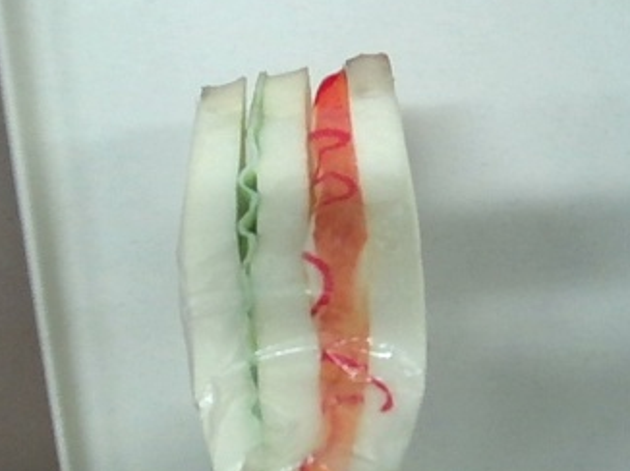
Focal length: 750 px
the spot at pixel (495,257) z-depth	10.3in
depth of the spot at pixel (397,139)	7.1in
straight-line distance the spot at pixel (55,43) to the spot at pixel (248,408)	6.3in
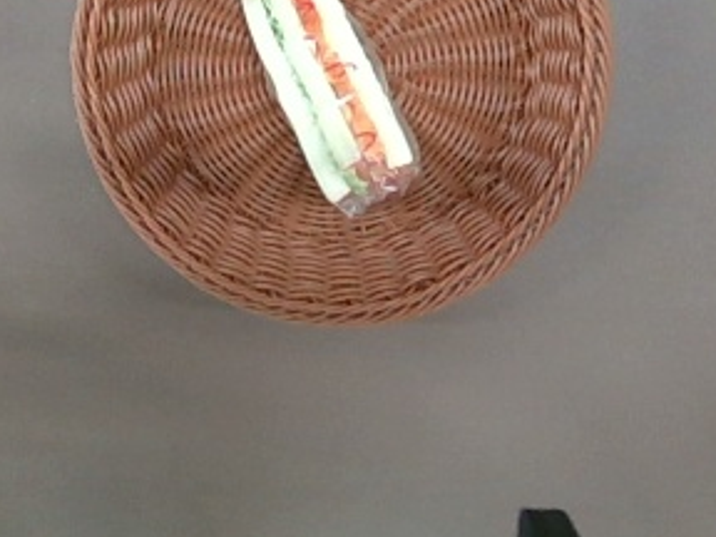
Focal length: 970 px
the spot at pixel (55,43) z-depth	22.3in
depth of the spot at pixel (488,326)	24.8in
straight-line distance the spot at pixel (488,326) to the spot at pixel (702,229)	5.7in
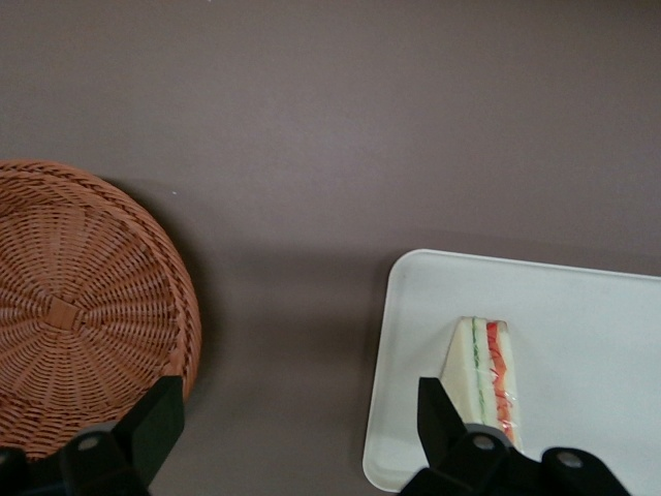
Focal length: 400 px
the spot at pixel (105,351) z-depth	15.8in
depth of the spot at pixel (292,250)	15.9in
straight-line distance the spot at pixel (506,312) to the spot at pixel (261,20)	14.7in
